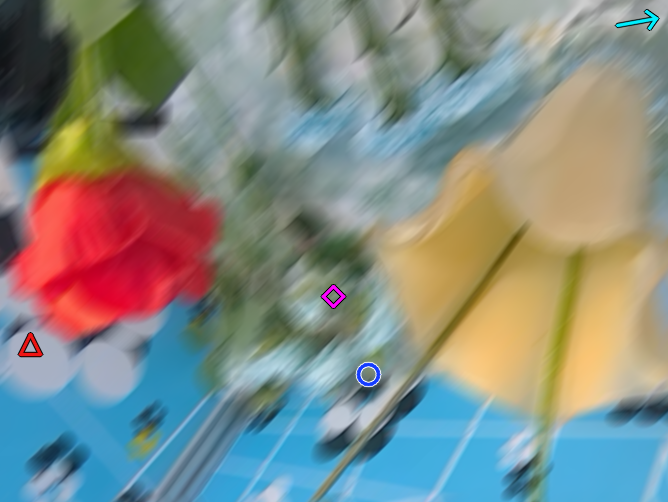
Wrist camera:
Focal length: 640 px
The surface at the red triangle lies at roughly 80.7 cm from the camera.
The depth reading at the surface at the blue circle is 81.6 cm.
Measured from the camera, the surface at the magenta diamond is 66.8 cm away.
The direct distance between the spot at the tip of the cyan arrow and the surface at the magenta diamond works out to 39.1 cm.
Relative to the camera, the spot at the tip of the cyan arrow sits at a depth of 38.4 cm.
